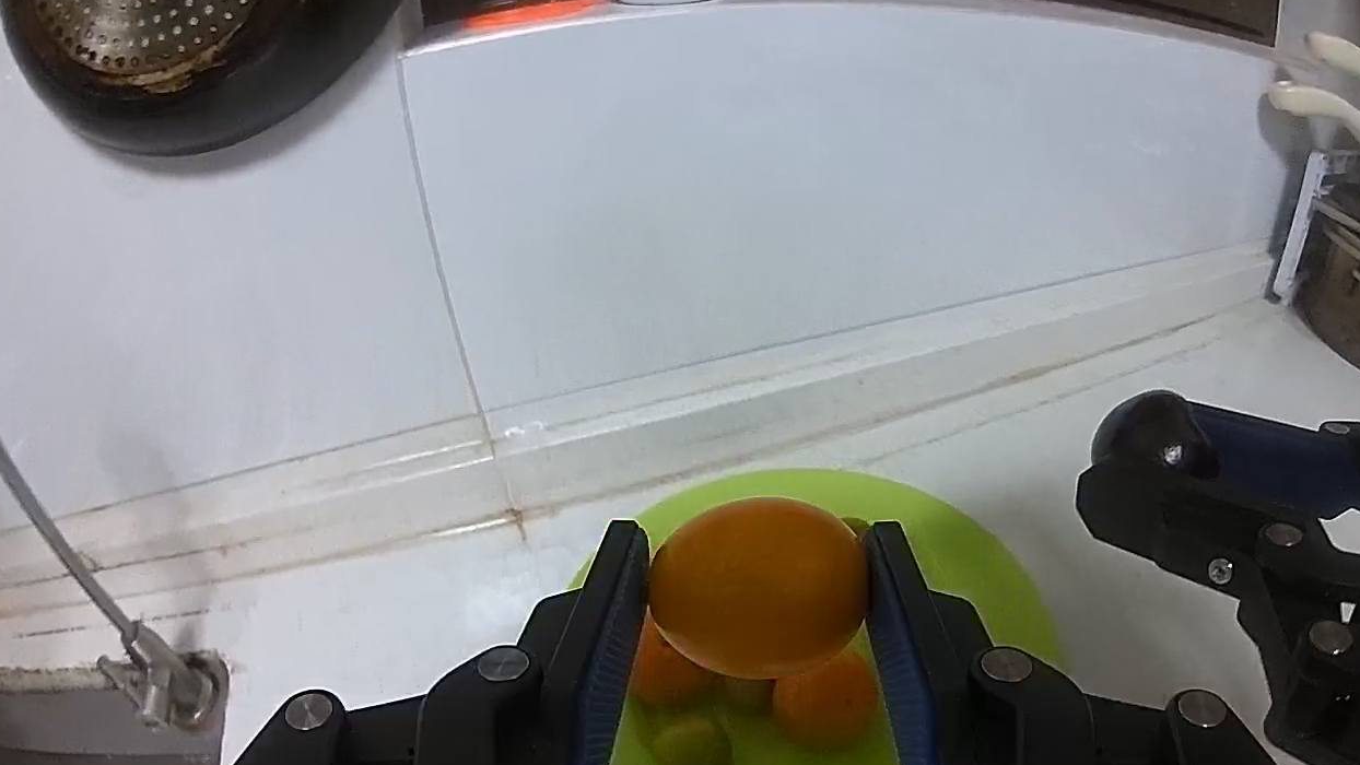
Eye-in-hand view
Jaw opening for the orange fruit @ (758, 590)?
About 3.5 cm across.
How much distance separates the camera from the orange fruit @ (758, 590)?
Roughly 9.7 cm.
